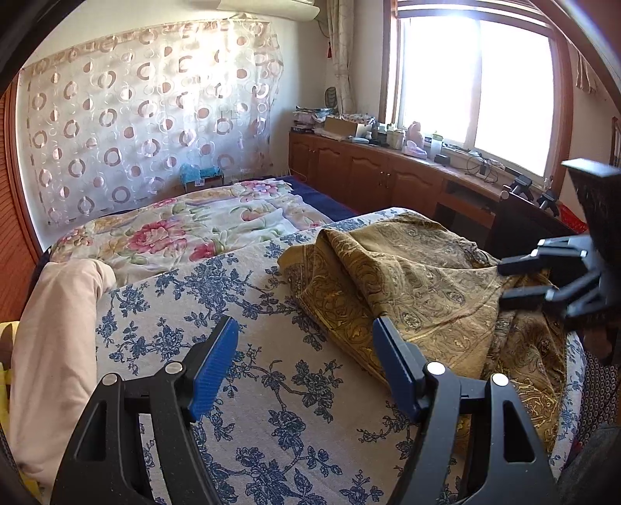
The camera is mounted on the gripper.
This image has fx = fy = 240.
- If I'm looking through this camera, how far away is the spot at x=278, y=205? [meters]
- 1.056 m
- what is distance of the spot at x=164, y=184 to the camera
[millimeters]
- 1525 mm
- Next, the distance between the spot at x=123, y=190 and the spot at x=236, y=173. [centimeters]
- 93.4 cm
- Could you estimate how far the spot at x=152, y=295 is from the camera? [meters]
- 0.216 m
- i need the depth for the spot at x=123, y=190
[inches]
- 52.3 in
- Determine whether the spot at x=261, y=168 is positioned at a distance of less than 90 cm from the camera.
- no
